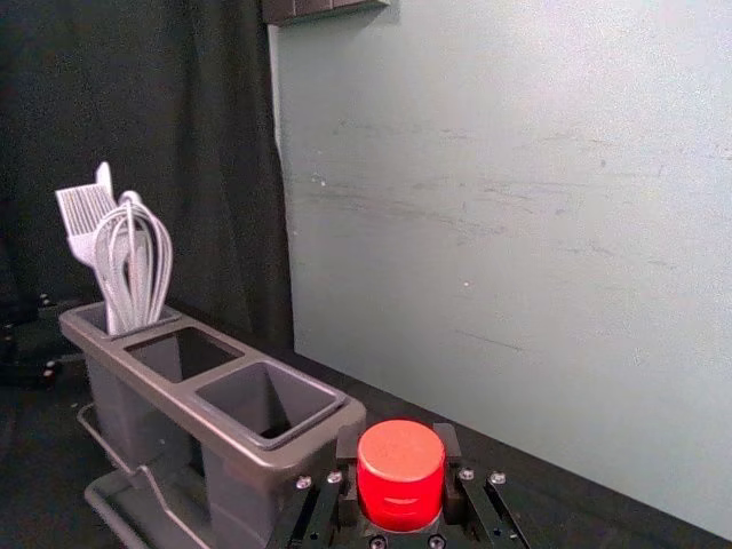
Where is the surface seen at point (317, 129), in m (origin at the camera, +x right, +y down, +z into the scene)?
(-0.093, -0.282, 0.869)

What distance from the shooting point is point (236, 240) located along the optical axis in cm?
96.4

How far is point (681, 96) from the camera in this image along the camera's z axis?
1.703 feet

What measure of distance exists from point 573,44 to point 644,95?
0.363ft

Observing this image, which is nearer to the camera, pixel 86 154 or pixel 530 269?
pixel 530 269

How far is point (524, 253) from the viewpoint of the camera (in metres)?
0.681

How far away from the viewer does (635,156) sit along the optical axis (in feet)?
1.843

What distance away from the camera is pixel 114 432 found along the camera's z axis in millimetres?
314

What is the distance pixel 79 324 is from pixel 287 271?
0.713 metres

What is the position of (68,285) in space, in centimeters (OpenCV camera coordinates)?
(-53.4, 1.8, 80.2)

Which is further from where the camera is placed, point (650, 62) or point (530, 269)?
point (530, 269)

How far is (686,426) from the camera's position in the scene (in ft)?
1.986

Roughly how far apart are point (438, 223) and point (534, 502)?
18.81 inches

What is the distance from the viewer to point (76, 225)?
0.286 meters

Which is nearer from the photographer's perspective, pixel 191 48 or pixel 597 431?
pixel 597 431

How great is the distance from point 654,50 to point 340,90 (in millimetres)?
486

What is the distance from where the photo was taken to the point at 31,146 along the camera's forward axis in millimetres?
709

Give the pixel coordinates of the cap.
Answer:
(402, 469)
